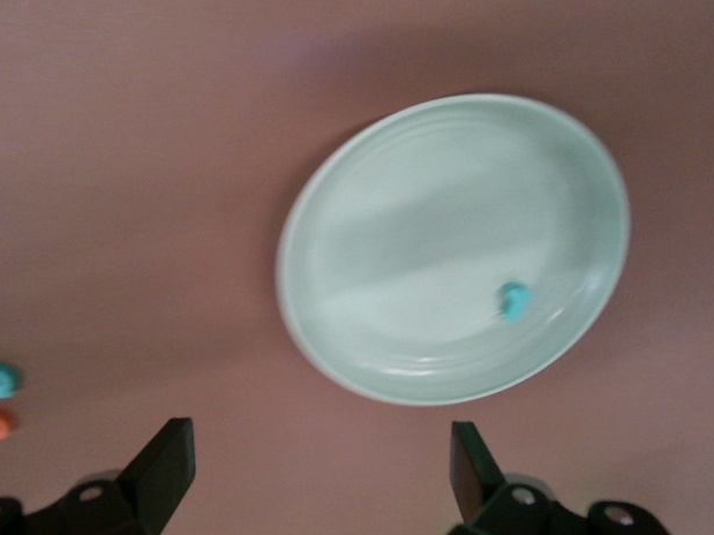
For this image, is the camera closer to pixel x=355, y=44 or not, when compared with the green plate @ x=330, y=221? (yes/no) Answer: Yes
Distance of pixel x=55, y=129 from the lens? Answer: Approx. 8.7 inches
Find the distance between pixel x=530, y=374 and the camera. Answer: Approx. 11.5 inches
